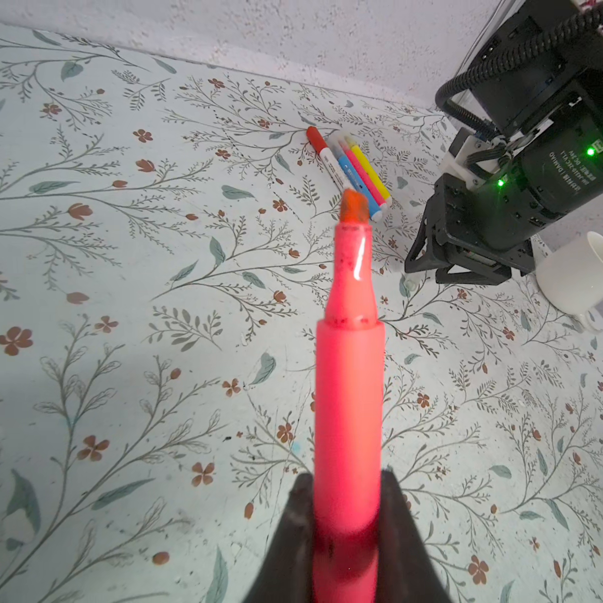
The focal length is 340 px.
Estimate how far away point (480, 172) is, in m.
0.343
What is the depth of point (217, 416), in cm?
23.3
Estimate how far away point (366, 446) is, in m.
0.071
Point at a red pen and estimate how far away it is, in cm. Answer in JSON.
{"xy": [348, 329], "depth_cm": 6.8}
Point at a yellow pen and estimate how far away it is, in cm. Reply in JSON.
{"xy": [352, 141], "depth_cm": 48.3}
